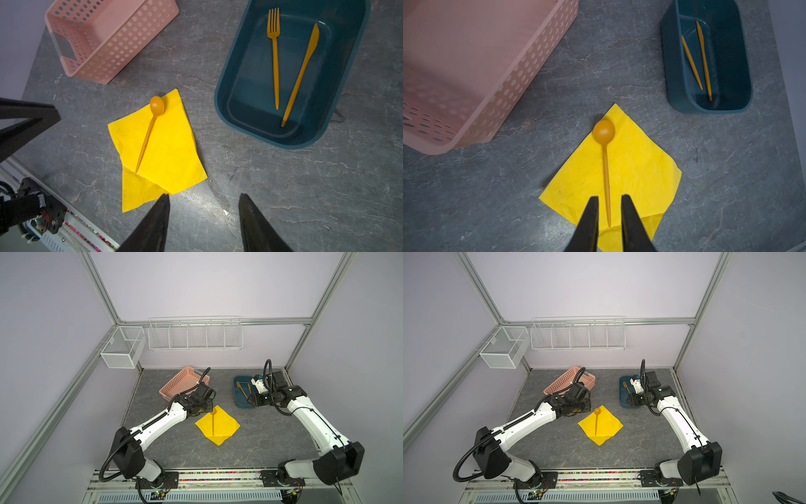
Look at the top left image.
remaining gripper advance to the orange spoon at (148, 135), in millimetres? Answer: about 223 millimetres
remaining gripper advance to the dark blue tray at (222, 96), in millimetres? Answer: about 189 millimetres
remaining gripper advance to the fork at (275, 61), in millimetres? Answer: about 224 millimetres
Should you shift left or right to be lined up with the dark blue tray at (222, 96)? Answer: right
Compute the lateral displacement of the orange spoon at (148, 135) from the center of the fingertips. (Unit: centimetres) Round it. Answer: left 13 centimetres
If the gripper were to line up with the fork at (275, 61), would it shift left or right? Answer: right
